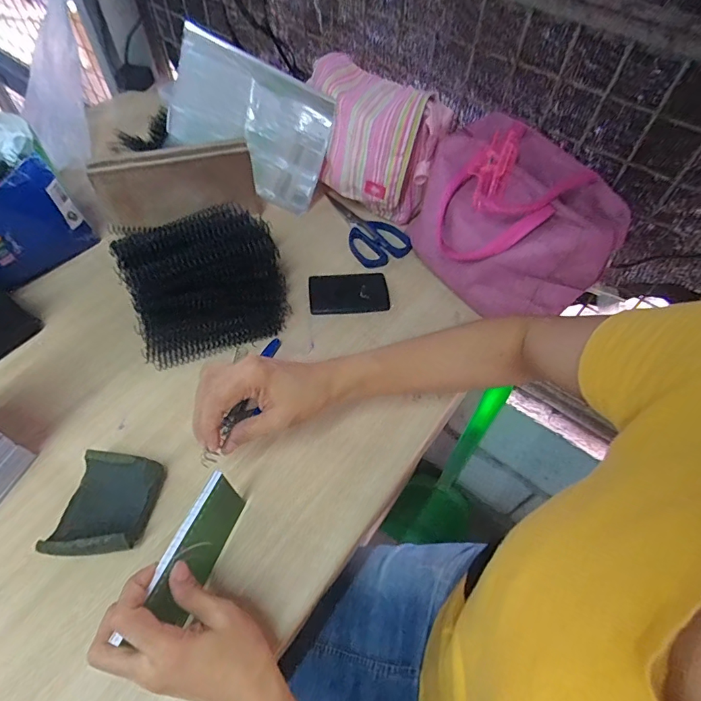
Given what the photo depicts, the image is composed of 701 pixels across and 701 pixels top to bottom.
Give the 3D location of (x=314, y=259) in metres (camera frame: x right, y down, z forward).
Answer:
(-0.051, -0.129, 0.632)

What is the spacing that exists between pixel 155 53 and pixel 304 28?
1.482 feet

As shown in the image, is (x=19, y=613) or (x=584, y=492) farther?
(x=19, y=613)

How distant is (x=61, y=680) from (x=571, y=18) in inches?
31.30

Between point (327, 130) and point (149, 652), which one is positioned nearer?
point (149, 652)

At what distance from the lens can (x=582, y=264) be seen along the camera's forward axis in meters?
0.506

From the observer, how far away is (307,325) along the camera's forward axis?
56.1 centimetres

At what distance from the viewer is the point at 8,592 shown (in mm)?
386

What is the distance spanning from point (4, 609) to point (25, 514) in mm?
80

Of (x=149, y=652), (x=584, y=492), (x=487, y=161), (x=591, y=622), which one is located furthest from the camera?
(x=487, y=161)

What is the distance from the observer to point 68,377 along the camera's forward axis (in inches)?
20.43

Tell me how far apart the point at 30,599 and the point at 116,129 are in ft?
2.432

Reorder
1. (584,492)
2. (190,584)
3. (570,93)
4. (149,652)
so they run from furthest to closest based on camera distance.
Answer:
1. (570,93)
2. (190,584)
3. (149,652)
4. (584,492)

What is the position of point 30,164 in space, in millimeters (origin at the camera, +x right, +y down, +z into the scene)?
(-367, -214, 514)

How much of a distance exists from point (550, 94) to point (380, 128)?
0.218 meters

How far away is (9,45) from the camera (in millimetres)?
1346

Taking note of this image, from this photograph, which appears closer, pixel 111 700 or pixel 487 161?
pixel 111 700

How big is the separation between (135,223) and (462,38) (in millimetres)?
493

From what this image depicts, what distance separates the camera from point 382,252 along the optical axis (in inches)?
25.47

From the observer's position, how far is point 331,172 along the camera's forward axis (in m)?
0.660

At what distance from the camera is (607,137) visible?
59.0cm

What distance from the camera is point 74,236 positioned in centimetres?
60.4

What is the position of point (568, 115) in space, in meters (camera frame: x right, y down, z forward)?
(0.286, -0.307, 0.585)
